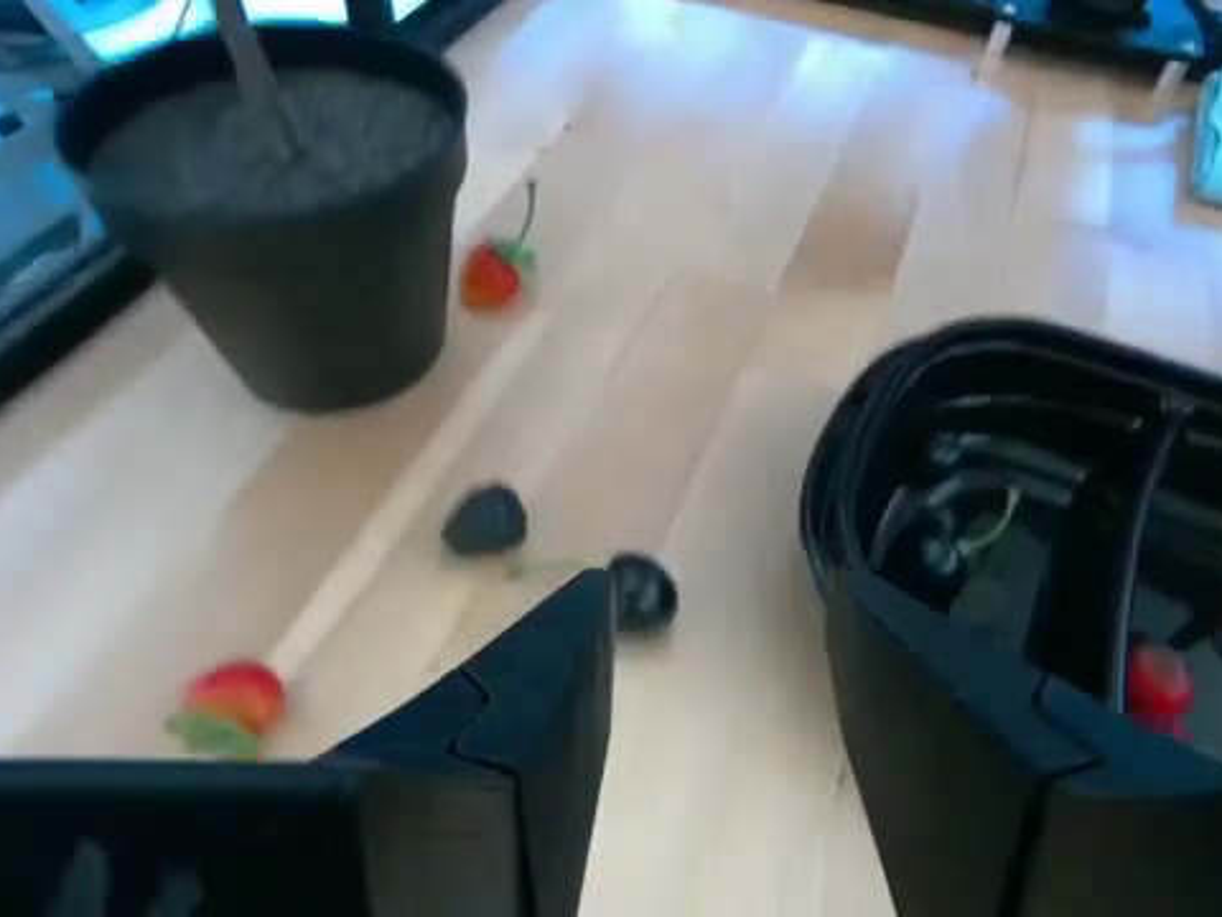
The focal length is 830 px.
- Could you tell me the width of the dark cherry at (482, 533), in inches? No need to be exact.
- Just about 1 in.
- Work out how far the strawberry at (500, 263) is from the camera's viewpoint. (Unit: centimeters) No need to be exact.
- Its depth is about 34 cm.
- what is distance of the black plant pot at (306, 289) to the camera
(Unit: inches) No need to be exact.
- About 10 in.
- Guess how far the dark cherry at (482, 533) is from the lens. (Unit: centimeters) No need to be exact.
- That's 26 cm.
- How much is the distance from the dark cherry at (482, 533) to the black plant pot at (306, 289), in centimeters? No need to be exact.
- roughly 9 cm
